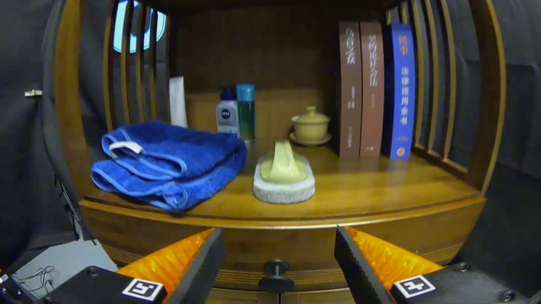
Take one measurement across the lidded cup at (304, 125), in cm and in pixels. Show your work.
Real span ≈ 7.2 cm
Edge pixels: (292, 125), (328, 125)
Apparent span = 328 − 292 = 36 px
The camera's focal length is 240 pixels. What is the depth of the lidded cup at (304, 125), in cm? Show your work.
Distance from the camera = focal length × real span / apparent span = 240 × 7.2 / 36 = 48.0 cm
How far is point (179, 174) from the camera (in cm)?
24.7
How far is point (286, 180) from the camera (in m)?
0.26
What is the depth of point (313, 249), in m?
0.22
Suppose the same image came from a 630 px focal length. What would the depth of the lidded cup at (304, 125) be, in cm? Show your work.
Distance from the camera = focal length × real span / apparent span = 630 × 7.2 / 36 = 126.0 cm
